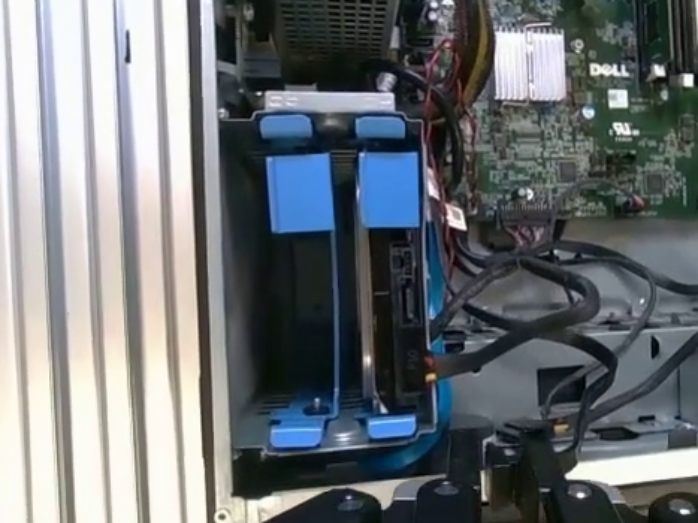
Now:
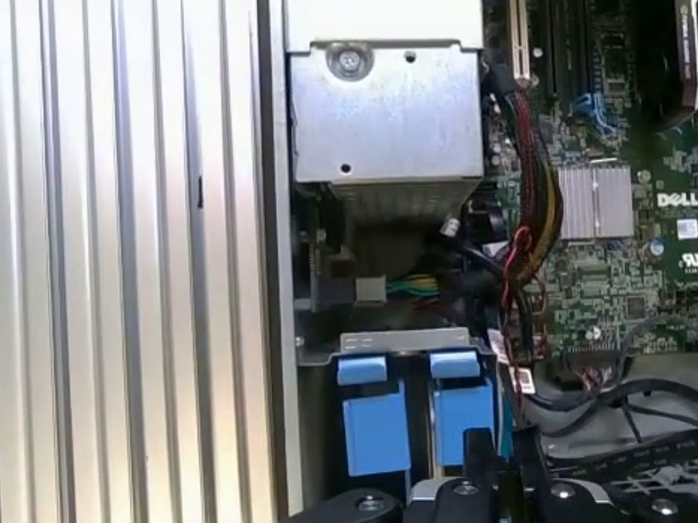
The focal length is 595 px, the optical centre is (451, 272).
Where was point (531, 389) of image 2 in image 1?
[462, 227]
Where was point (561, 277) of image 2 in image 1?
[495, 138]
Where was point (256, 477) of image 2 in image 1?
[185, 333]
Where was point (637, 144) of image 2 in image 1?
[571, 14]
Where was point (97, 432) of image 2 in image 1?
[15, 282]
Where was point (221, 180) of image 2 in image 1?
[152, 30]
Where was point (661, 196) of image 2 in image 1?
[593, 66]
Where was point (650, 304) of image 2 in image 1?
[582, 169]
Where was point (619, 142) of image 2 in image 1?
[553, 11]
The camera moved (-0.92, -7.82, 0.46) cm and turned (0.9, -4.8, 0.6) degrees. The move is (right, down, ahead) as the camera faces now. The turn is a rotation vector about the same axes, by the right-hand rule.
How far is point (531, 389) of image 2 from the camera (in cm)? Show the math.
In image 1: (462, 227)
Lens distortion: small
Without the rotation = (462, 227) rotated by (-0.9, 4.8, -0.6) degrees = (512, 236)
Parallax in y = 236 − 389 = -153 px
Pixels from centre = 236 − 272 = -36 px
Depth = (focal length × move down − pixels from centre × move ahead) / parallax = (595 × (-7.82) − (-36) × 0.46) / (-153) = (-4652.9 − (-16.56)) / (-153) = -4636.34 / (-153) = 30.3 cm
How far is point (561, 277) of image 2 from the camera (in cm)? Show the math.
In image 1: (495, 138)
Lens distortion: small
Without the rotation = (495, 138) rotated by (-0.9, 4.8, -0.6) degrees = (544, 146)
Parallax in y = 146 − 277 = -131 px
Pixels from centre = 146 − 272 = -126 px
Depth = (focal length × move down − pixels from centre × move ahead) / parallax = (595 × (-7.82) − (-126) × 0.46) / (-131) = (-4652.9 − (-57.96)) / (-131) = -4594.94 / (-131) = 35.1 cm
